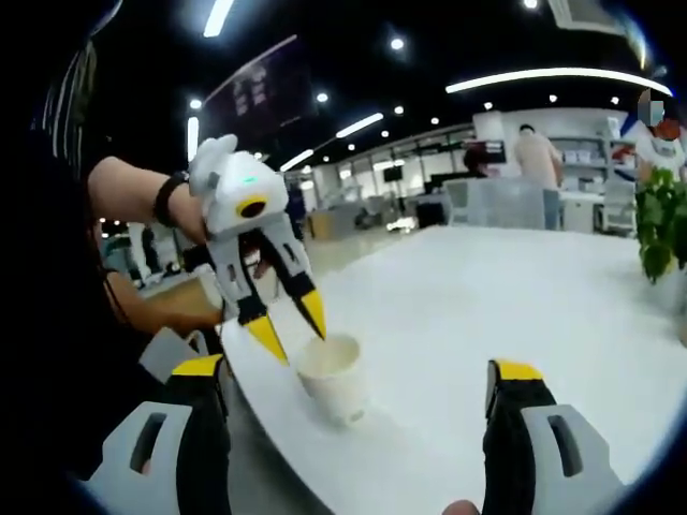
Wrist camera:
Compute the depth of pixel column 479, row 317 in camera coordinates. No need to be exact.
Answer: 40 centimetres
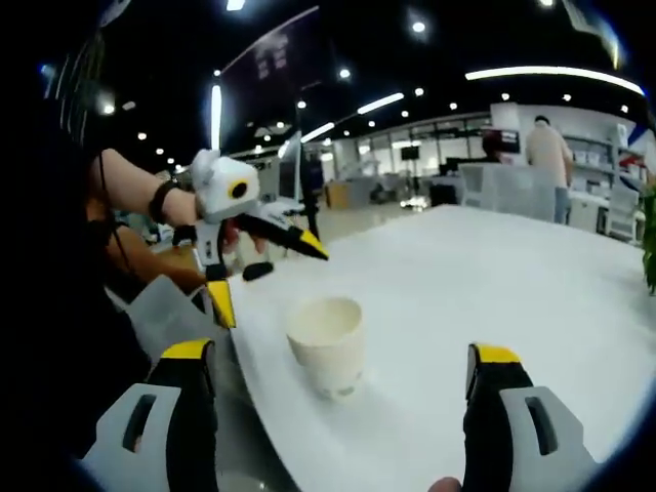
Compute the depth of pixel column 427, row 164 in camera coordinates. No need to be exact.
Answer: 495 centimetres
